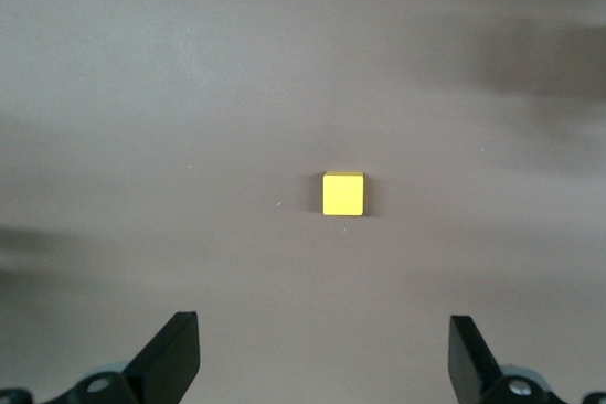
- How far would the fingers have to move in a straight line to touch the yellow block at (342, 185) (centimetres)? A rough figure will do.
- About 37 centimetres.
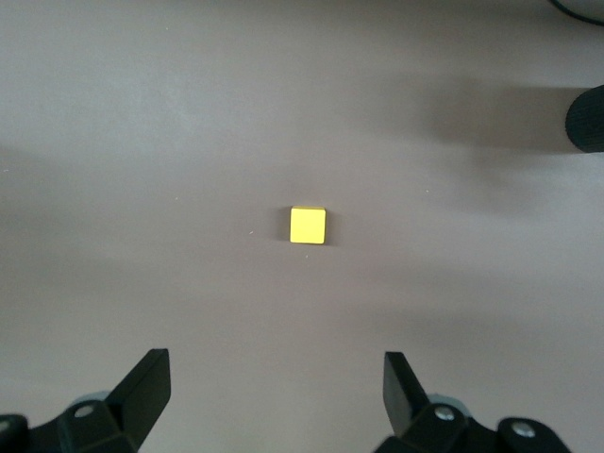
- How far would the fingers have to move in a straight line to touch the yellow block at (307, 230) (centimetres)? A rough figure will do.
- About 38 centimetres.
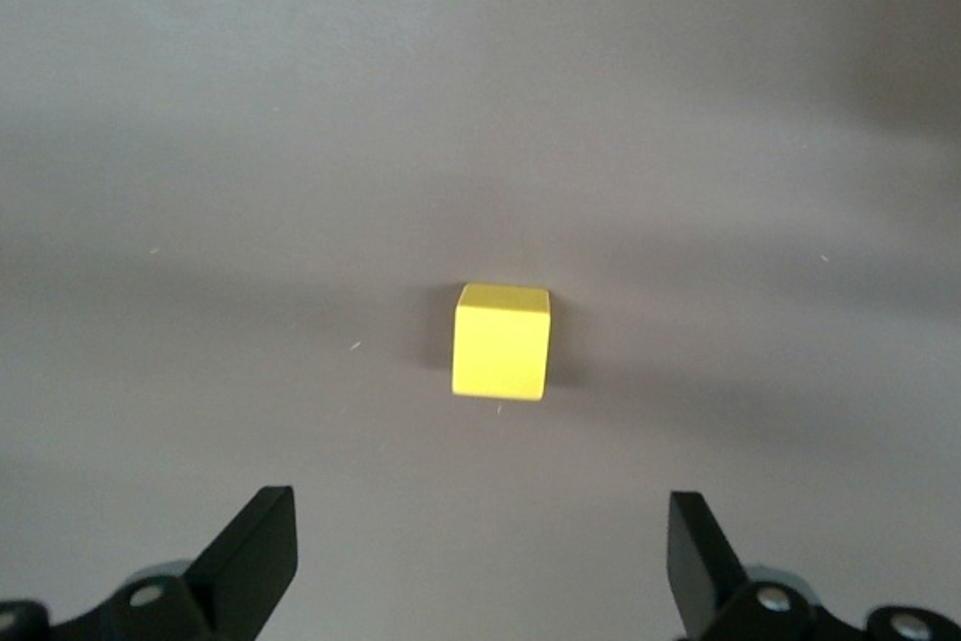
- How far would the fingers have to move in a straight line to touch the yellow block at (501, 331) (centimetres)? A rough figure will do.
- About 18 centimetres.
